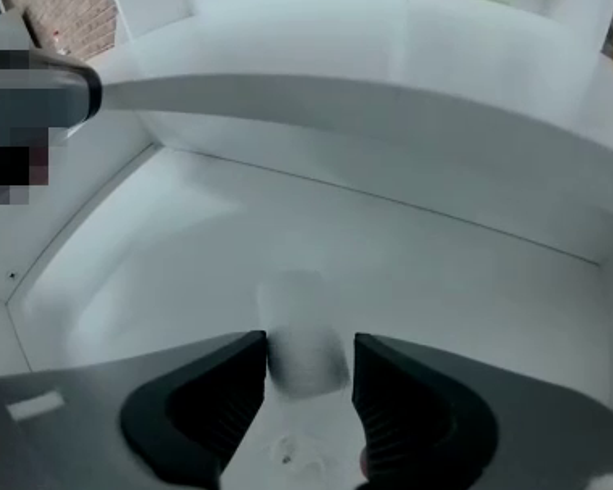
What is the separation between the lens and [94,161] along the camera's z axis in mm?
235

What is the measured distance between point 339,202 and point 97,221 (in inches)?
10.33

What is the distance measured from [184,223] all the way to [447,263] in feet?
0.70

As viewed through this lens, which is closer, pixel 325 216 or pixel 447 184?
pixel 447 184

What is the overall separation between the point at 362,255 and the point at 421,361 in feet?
0.33

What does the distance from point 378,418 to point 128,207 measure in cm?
28.5

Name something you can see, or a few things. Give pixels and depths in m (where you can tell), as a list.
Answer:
- open desk drawer [478,250]: 0.153 m
- white tabletop [444,89]

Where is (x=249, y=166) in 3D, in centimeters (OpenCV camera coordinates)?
(-5.9, -7.9, 23.5)

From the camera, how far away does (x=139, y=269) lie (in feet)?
0.60

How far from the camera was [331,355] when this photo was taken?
103 millimetres

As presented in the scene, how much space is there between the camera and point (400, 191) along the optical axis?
0.17m

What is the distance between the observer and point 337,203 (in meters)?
0.19

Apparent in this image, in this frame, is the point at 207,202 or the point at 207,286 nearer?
the point at 207,286

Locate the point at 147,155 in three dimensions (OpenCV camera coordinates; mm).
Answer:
(-216, -117, 282)

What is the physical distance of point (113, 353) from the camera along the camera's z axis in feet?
0.47

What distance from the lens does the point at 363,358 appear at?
91 millimetres

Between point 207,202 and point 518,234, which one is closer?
point 518,234

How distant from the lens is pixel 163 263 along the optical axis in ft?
0.60
